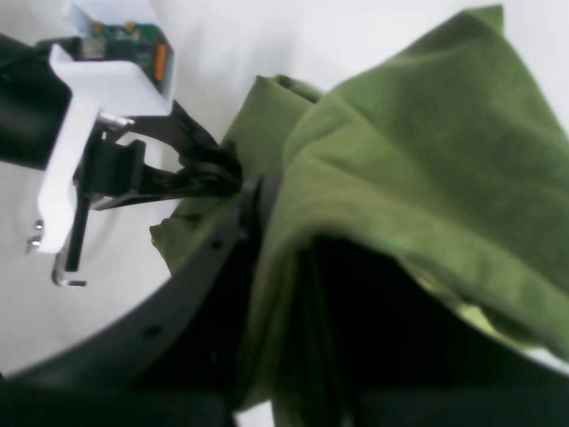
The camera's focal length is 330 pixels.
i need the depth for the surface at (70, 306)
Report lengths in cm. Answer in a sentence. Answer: The camera sees the surface at (70, 306) at a depth of 28.5 centimeters.
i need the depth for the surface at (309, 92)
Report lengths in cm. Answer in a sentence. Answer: Along the camera's viewing axis, the surface at (309, 92) is 26.7 centimeters out.
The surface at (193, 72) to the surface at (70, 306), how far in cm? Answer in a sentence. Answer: The actual distance between the surface at (193, 72) and the surface at (70, 306) is close to 23.5 centimeters.
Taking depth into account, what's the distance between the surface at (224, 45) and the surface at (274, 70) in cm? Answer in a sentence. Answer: Measured in 3D, the distance from the surface at (224, 45) to the surface at (274, 70) is 5.6 centimeters.
